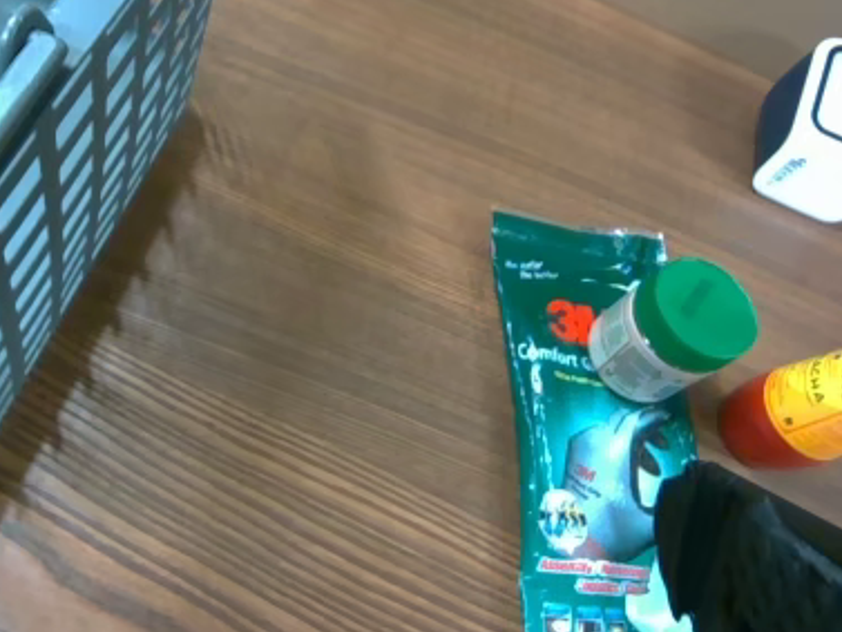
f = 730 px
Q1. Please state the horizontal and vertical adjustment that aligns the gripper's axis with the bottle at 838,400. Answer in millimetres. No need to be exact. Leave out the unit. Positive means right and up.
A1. 290, -186

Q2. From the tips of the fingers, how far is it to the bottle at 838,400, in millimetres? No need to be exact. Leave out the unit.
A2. 430

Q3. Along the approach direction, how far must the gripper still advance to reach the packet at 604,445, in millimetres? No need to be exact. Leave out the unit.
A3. 279

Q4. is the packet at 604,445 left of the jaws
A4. No.

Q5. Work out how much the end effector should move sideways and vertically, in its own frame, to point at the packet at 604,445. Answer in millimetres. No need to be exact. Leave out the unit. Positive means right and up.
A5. 172, -238

